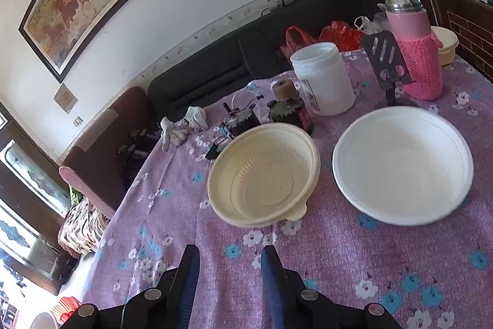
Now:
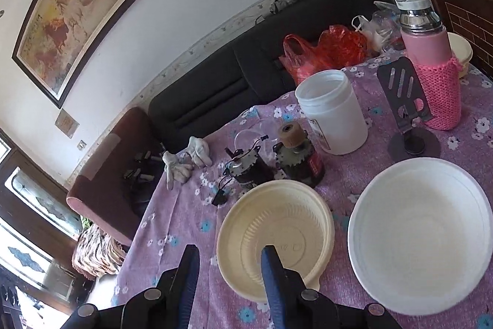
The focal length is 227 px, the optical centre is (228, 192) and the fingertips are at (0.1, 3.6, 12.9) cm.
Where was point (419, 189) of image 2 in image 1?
[400, 133]
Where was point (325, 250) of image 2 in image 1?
[310, 178]
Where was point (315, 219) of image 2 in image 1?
[302, 158]
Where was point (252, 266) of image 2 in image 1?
[240, 202]
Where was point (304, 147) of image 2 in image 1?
[295, 103]
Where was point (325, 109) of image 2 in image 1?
[315, 69]
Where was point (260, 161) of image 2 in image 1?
[254, 117]
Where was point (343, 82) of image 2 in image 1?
[333, 50]
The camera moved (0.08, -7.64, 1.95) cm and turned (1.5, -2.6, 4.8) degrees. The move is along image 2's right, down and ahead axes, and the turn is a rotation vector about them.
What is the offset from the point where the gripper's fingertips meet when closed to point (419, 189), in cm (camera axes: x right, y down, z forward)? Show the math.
Match in image 1: (400, 133)
Lens distortion: too large to triangulate
Estimated depth ≈ 17.8 cm
Right of the camera ≈ 20.4 cm
Down from the camera ≈ -0.3 cm
Offset = (right, down, depth) − fingertips = (20.4, -0.3, 17.8) − (0.1, 3.6, 12.9) = (20.3, -3.9, 4.9) cm
If I closed now, would that point be between the fingertips? no
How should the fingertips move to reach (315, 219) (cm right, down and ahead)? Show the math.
Match in image 1: (302, 158)
Lens distortion: small
Corrected for the turn = (302, 158) rotated by (-1.5, 2.6, -4.8) degrees = (310, 157)
Shift in y = 157 − 219 = -62 px
Pixels from centre = 157 − 192 = -35 px
Depth = (focal length × move down − pixels from centre × move ahead) / shift = (227 × (-7.64) − (-35) × 1.95) / (-62) = (-1734.28 − (-68.25)) / (-62) = -1666.03 / (-62) = 26.9 cm
Right of the camera ≈ 10.9 cm
Down from the camera ≈ 3.4 cm
Offset = (right, down, depth) − fingertips = (10.9, 3.4, 26.9) − (0.1, 3.6, 12.9) = (10.8, -0.2, 14.0) cm
If I closed now, would that point be between the fingertips? no
